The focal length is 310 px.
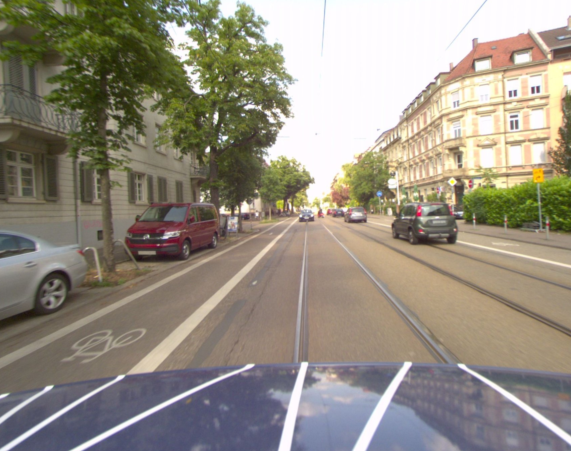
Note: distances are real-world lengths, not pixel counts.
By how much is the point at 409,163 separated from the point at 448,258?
43.9 metres

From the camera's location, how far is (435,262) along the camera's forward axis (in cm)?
836

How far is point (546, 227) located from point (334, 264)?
11122 mm

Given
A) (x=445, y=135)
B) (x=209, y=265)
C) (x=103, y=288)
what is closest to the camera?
(x=103, y=288)

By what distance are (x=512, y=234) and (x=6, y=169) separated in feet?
66.5

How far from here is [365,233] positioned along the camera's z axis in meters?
17.8

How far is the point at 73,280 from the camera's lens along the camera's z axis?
5864 millimetres

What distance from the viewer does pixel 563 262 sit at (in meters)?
7.72

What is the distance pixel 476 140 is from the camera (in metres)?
31.9

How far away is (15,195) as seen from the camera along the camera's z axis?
1077cm

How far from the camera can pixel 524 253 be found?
9.36 meters

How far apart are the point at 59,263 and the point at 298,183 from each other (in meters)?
54.5

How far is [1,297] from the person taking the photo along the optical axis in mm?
4509

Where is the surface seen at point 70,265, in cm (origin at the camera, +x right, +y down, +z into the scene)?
(-384, 71, 586)

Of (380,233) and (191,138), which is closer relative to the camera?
(191,138)

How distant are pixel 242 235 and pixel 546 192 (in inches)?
664

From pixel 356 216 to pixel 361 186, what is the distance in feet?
95.4

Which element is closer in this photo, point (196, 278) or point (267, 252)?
point (196, 278)

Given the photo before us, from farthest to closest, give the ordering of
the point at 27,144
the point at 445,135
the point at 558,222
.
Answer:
the point at 445,135
the point at 558,222
the point at 27,144

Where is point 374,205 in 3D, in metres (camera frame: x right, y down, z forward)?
(15.83, -3.60, 52.24)

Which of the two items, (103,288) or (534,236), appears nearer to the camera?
(103,288)

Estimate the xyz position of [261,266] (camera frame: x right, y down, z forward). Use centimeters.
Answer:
(-67, 120, 935)

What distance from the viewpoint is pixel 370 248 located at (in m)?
11.7
